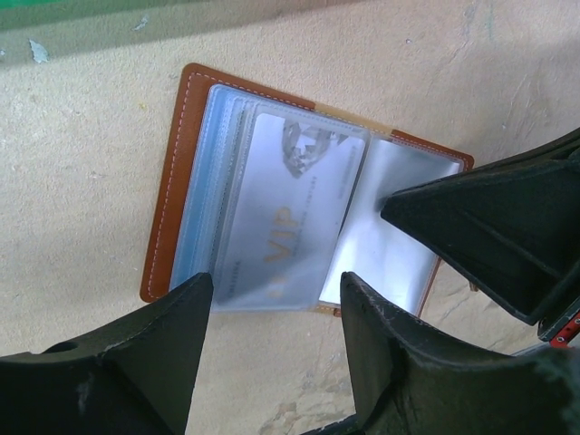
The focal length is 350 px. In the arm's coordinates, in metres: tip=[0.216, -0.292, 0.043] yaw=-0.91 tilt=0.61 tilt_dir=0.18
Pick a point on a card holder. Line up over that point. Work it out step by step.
Card holder: pixel (252, 215)
Going straight down, the gripper lands at: (265, 265)
Offset right in the image ≈ -0.006 m
Offset up in the image ≈ 0.025 m
Image right, in the arm's axes = (cos(yaw), sin(yaw)) = (cos(-0.91), sin(-0.91)) = (0.614, -0.790)
Image up, in the arm's axes = (-sin(yaw), cos(yaw)) = (0.790, 0.614)
Move = offset right × image right + offset up × image up = -0.006 × (0.614, -0.790) + 0.025 × (0.790, 0.614) = (0.016, 0.020) m
Target = tip + move = (0.216, -0.292) + (0.016, 0.020) = (0.232, -0.272) m
Length of the move = √(0.016² + 0.020²) = 0.026 m
Lined up before the move (within 0.02 m)? 0.026 ≥ 0.02, so no
